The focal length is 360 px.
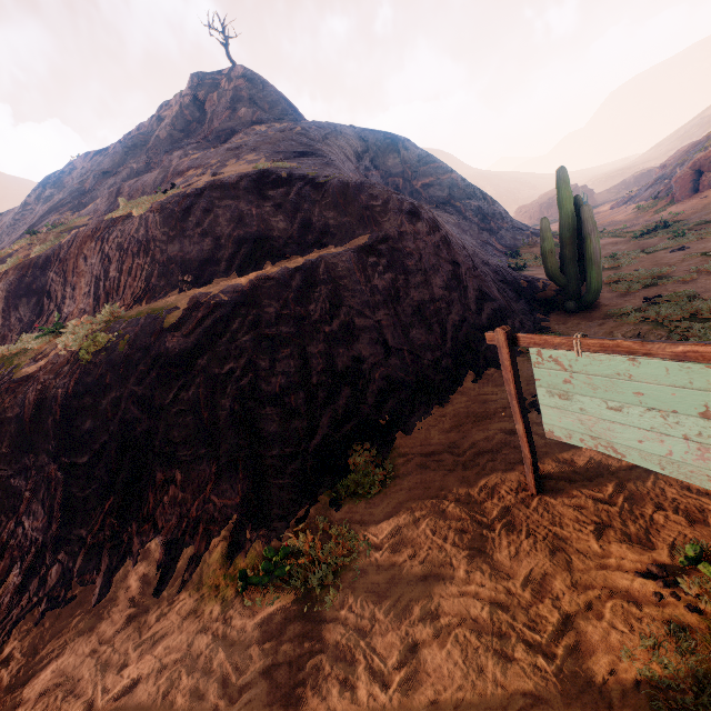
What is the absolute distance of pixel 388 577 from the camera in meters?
4.06

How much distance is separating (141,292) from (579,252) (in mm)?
12446

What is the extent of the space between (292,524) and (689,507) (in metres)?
4.69

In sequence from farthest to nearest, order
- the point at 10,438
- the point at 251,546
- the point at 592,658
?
the point at 10,438
the point at 251,546
the point at 592,658

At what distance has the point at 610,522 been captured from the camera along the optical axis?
394cm

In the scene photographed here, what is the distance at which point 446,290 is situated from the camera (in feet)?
30.4

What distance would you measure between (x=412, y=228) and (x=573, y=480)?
285 inches

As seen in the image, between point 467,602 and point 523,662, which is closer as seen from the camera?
point 523,662

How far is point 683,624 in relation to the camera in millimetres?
2863

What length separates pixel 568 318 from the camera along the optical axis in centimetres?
1035

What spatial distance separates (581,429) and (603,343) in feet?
3.47

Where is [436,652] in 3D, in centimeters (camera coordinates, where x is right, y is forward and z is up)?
(73, 323, -270)

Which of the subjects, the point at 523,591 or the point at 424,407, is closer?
the point at 523,591

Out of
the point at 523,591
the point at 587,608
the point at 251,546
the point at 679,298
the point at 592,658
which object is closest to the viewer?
the point at 592,658

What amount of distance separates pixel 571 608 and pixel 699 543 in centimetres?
141

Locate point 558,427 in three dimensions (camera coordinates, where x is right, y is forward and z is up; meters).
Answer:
(2.29, 4.01, -0.81)

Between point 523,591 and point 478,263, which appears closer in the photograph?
point 523,591

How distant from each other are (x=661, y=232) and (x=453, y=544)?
75.2 feet

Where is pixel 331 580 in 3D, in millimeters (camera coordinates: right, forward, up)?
(-280, 4172, -2640)

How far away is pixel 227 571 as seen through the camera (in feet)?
15.2

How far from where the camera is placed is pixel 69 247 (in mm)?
12102

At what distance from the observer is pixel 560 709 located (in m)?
2.63

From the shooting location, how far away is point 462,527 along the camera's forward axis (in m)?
4.42
